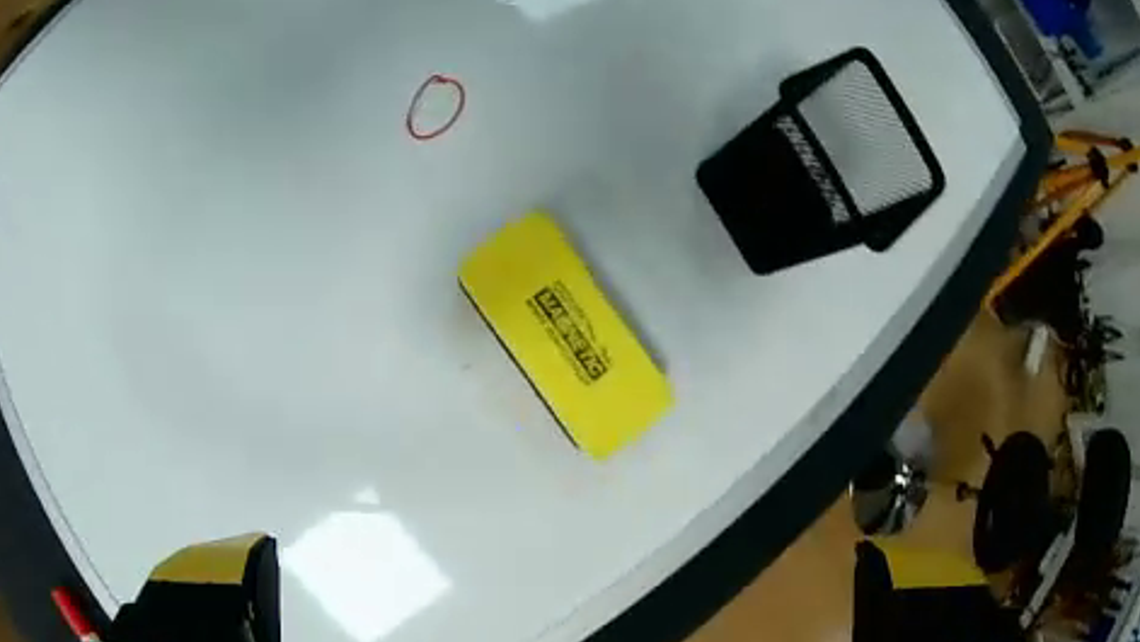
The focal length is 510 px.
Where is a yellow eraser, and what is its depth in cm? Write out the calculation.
Position in the image: (524, 277)
Endpoints: (495, 236), (637, 435)
Apparent size = sqrt((637 - 495)**2 + (435 - 236)**2) = 244 px
Real size ~ 10.8 cm
Distance from the camera = focal length * real size / apparent size = 510 * 10.8 / 244 = 22.6 cm
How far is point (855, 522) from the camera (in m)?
1.169
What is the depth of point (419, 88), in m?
0.245
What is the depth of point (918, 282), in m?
0.299
